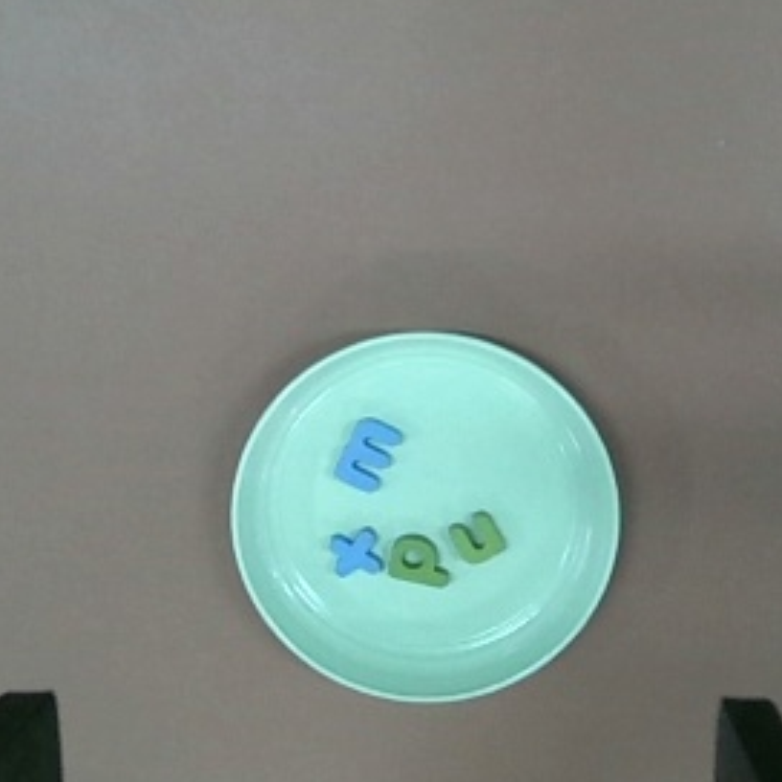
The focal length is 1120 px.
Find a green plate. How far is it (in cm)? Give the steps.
Position in the image: (507, 429)
Endpoints: (231, 517), (619, 517)
Size in pixels = 619 - 231 = 388 px
Physical size ≈ 20.1 cm
Depth = focal length × physical size / size in pixels = 1120 × 20.1 / 388 = 58.0 cm
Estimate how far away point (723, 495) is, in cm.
59.6
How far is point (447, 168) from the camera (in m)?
0.57
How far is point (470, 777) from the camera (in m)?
0.63
